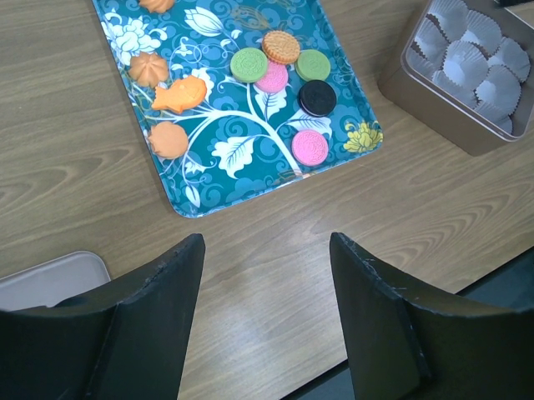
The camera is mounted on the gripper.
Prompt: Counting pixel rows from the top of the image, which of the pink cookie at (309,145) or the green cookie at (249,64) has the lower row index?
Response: The green cookie.

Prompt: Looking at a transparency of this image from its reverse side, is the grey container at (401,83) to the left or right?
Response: Left.

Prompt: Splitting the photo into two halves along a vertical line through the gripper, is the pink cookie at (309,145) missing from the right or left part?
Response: Left.

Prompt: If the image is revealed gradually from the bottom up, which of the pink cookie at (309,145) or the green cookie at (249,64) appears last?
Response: The green cookie.

